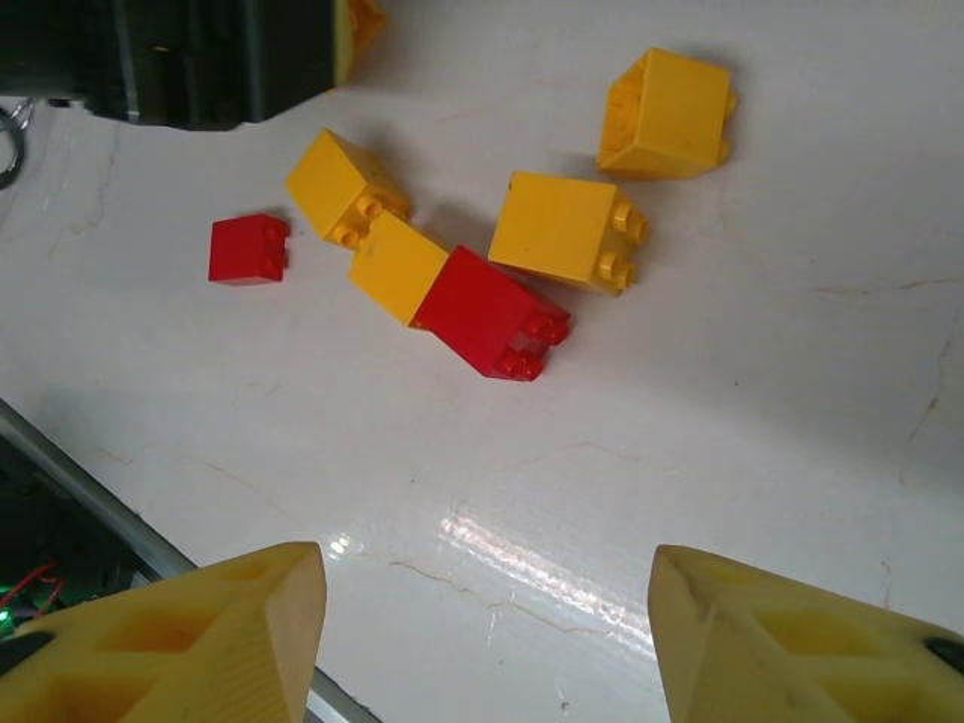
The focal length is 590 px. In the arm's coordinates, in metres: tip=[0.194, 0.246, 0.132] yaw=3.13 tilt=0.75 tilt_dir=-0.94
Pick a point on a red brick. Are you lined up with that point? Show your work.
Red brick: at (496, 315)
Where the gripper would land if it went straight down: (659, 497)
Error right in the picture ~ -0.046 m
Error up in the picture ~ 0.060 m
Picture right, in the arm's axes = (cos(yaw), sin(yaw)) = (cos(3.13), sin(3.13)) = (-1.000, 0.012)
Picture up, in the arm's axes = (-sin(yaw), cos(yaw)) = (-0.012, -1.000)
Move = error right * picture right + error up * picture up = -0.046 * (-1.000, 0.012) + 0.060 * (-0.012, -1.000) = (0.045, -0.061) m
Goal = tip + move = (0.194, 0.246) + (0.045, -0.061) = (0.239, 0.185) m
Length of the move = sqrt(0.045**2 + (-0.061)**2) = 0.076 m
Lined up (within 0.02 m)? 0.076 >= 0.02, so no
